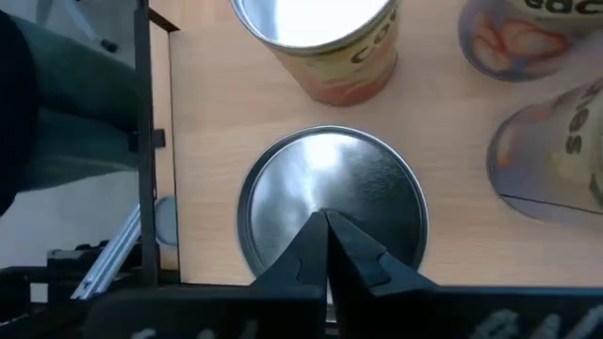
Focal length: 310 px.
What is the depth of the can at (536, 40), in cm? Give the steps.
Actual size ≈ 5.9 cm
Edge pixels: (460, 40), (583, 40)
Size in the image = 583 − 460 = 123 px
Distance from the camera = focal length × actual size ÷ size in the image = 310 × 5.9 ÷ 123 = 14.9 cm
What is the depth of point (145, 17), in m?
0.208
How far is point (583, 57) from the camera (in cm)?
16.8
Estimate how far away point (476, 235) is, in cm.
18.1
